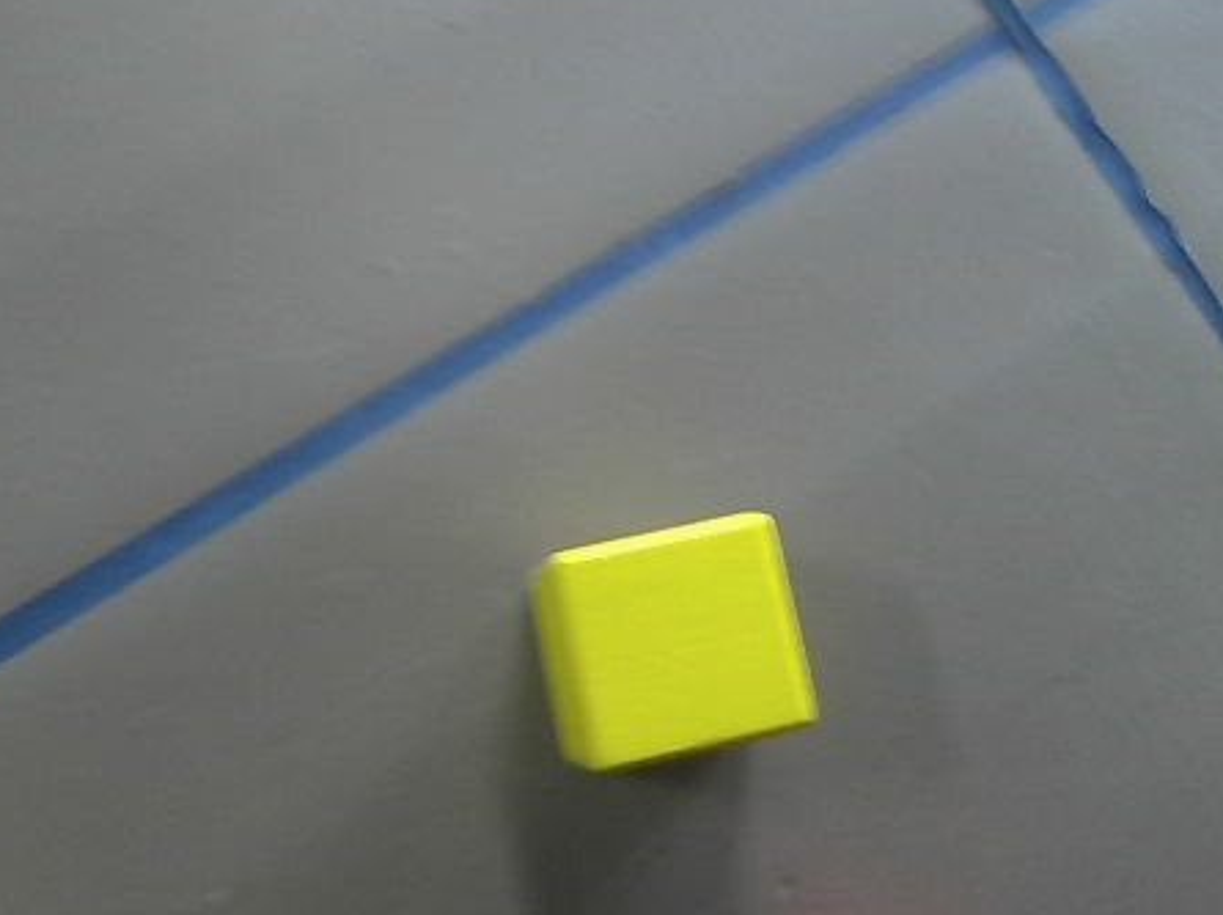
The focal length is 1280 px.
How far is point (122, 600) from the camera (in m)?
0.315
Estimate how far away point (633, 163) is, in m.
0.349
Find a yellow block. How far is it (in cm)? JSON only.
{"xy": [671, 647], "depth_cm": 27.9}
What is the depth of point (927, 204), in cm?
35.7
